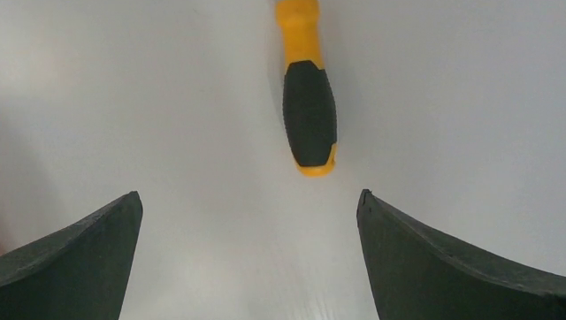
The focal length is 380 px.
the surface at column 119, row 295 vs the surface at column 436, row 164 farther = The surface at column 436, row 164
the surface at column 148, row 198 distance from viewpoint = 27cm
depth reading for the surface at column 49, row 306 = 8cm
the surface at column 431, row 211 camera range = 27cm
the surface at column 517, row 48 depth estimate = 24cm
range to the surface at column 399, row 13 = 23cm
